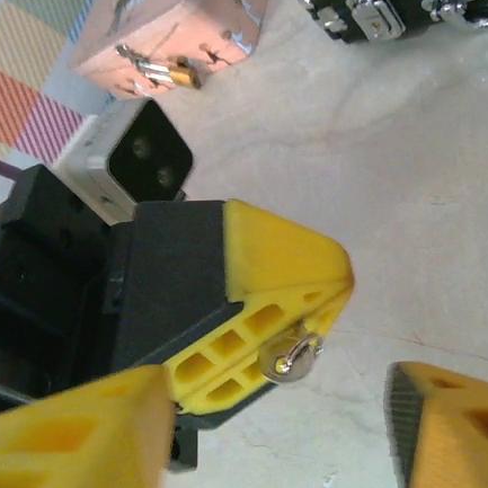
Question: From the camera's view, if a tape measure were pulled out from the padlock at (168, 71) to reach the gripper, which way would it extend, right or left?
A: right
B: left
Answer: A

Question: With the camera turned upside down around its lens axis, which side of the key at (295, 357) would the padlock at (168, 71) be on, left or right?
A: left
B: right
Answer: B

